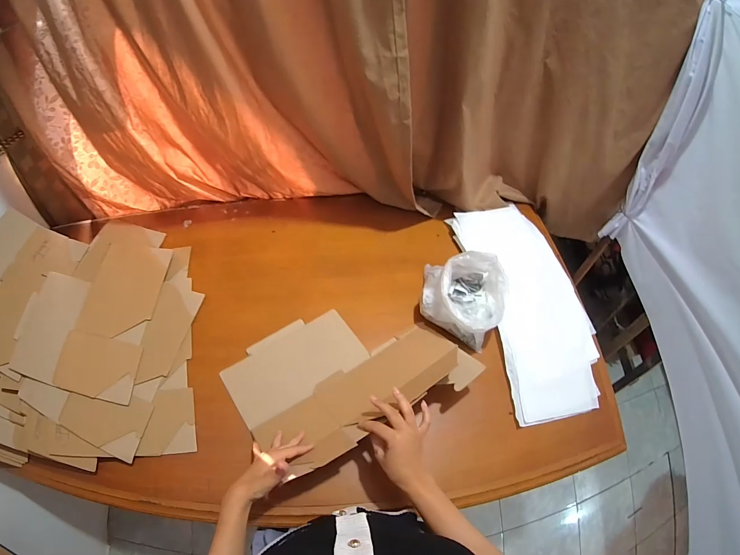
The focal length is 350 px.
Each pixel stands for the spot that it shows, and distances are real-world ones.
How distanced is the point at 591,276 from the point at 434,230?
1.514 metres

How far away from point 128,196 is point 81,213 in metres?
0.183

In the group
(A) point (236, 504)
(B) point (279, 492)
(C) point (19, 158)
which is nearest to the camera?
(A) point (236, 504)

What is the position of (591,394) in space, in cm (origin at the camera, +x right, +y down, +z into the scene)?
(49.9, 24.8, 62.9)

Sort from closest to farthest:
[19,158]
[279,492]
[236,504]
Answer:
[236,504] → [279,492] → [19,158]

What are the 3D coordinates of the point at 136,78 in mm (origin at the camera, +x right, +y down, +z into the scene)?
(-474, -436, 531)

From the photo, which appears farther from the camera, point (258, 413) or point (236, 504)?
point (258, 413)

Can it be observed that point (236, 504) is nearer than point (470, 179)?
Yes

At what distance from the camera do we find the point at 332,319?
0.697 m

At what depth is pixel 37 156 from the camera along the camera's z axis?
61.4cm

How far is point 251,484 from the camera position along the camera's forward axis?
0.382 m

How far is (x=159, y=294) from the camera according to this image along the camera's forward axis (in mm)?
668

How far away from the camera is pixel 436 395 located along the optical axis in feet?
1.983

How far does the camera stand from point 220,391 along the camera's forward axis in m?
0.586

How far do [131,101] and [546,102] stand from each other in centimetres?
95.9

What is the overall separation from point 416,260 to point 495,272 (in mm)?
202

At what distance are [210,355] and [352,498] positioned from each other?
382 millimetres

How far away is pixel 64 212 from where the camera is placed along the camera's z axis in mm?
756

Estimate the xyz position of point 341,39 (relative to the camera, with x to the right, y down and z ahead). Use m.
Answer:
(-0.036, -0.439, 0.537)

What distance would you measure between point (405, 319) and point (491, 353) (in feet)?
0.628

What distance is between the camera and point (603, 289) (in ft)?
5.528

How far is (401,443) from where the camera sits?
1.467ft

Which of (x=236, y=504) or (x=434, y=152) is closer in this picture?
(x=236, y=504)
